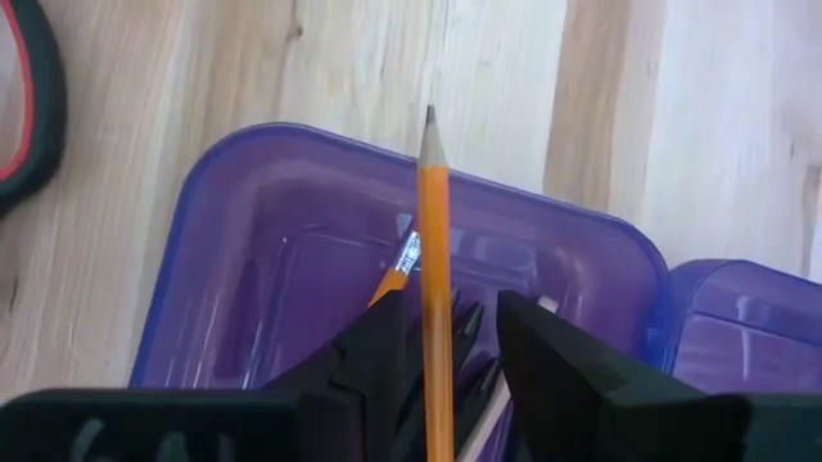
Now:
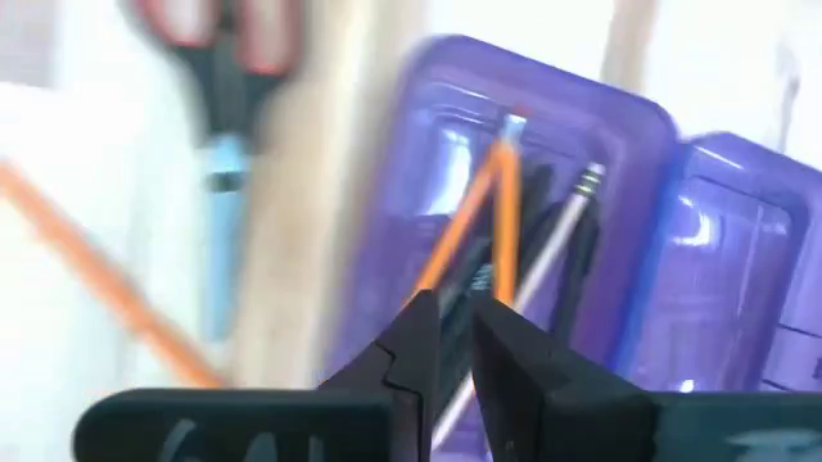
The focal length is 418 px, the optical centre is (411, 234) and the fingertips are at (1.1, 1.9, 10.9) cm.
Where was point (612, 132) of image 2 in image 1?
[569, 260]
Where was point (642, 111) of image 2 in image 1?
[612, 235]
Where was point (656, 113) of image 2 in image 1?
[632, 238]
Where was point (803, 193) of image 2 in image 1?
out of view
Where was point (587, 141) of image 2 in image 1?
[534, 269]
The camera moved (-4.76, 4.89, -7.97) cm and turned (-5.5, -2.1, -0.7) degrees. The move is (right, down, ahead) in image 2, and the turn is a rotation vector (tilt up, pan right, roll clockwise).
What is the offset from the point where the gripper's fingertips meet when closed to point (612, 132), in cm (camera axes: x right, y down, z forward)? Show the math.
In image 1: (569, 260)
Lens distortion: small
Without the rotation = (569, 260) rotated by (5.5, 2.1, 0.7) degrees = (586, 222)
Parallax in y = 222 - 132 = 90 px
Pixels from centre = 222 - 234 = -12 px
Depth = (focal length × move down - pixels from centre × move ahead) / parallax = (418 × 4.89 - (-12) × (-7.97)) / 90 = (2044.02 - 95.64) / 90 = 1948.38 / 90 = 21.6 cm
Right of the camera = (x - centre x) × depth / focal length = (612 - 411) × 21.6 / 418 = 10.4 cm
Down from the camera = (y - centre y) × depth / focal length = (132 - 234) × 21.6 / 418 = -5.3 cm
Offset = (right, down, depth) - fingertips = (10.4, -5.3, 21.6) - (1.1, 1.9, 10.9) = (9.3, -7.2, 10.7) cm
Is that point where the fingertips would close? no
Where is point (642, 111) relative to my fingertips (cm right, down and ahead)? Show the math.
In image 1: (612, 235)
Lens distortion: small
Without the rotation = (612, 235) rotated by (5.5, 2.1, 0.7) degrees = (632, 197)
Parallax in y = 197 - 111 = 86 px
Pixels from centre = 197 - 234 = -37 px
Depth = (focal length × move down - pixels from centre × move ahead) / parallax = (418 × 4.89 - (-37) × (-7.97)) / 86 = (2044.02 - 294.89) / 86 = 1749.13 / 86 = 20.3 cm
Right of the camera = (x - centre x) × depth / focal length = (642 - 411) × 20.3 / 418 = 11.2 cm
Down from the camera = (y - centre y) × depth / focal length = (111 - 234) × 20.3 / 418 = -6.0 cm
Offset = (right, down, depth) - fingertips = (11.2, -6.0, 20.3) - (1.1, 1.9, 10.9) = (10.1, -7.9, 9.4) cm
Is that point where the fingertips would close? no
